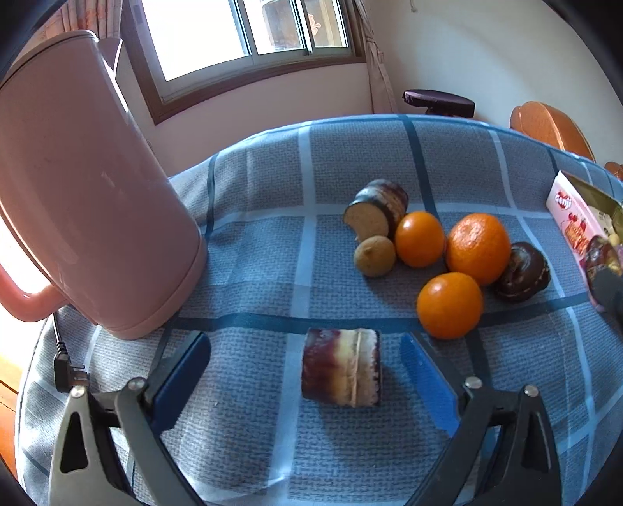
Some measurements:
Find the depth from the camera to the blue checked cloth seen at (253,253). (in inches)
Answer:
Maybe 7 in.
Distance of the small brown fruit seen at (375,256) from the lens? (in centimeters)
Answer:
Its depth is about 14 cm.
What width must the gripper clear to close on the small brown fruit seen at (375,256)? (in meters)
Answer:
The small brown fruit seen at (375,256): about 0.03 m.
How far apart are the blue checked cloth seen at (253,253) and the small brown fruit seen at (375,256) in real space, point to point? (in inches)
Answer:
approx 4 in
